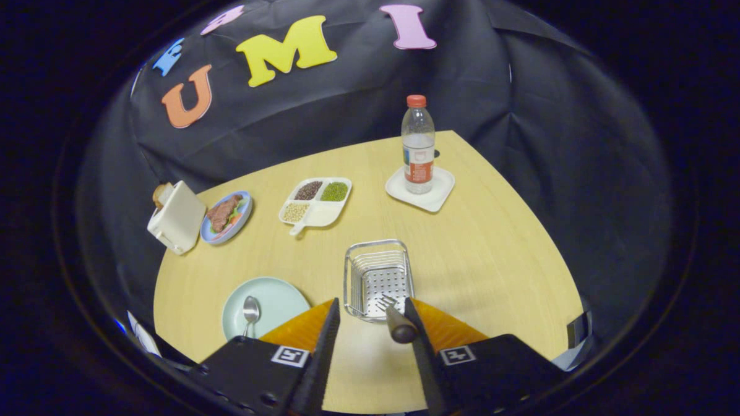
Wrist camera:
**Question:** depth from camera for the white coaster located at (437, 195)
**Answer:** 39.2 centimetres

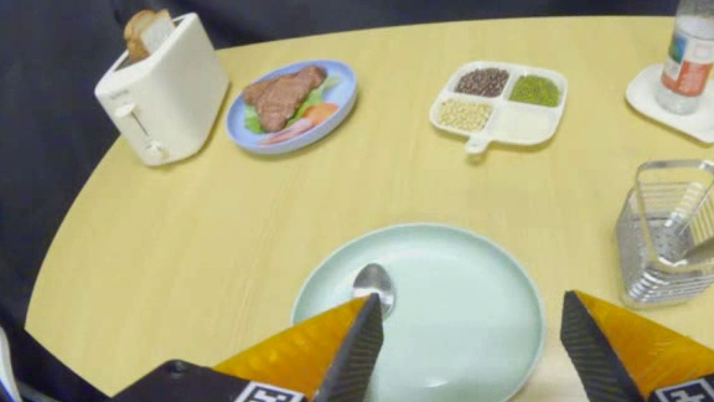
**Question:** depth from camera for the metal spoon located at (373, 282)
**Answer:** 33.5 centimetres

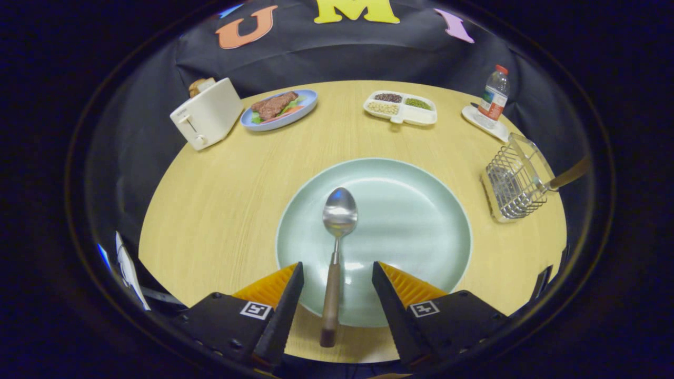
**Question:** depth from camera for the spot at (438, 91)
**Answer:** 42.2 centimetres

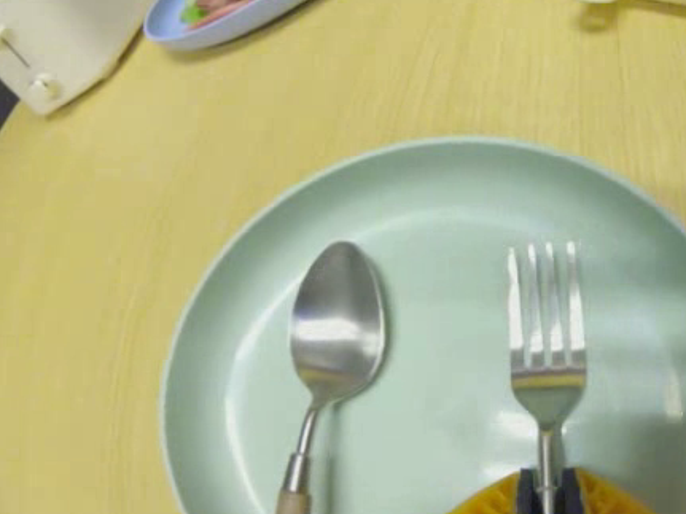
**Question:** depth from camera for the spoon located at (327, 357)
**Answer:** 17.4 centimetres

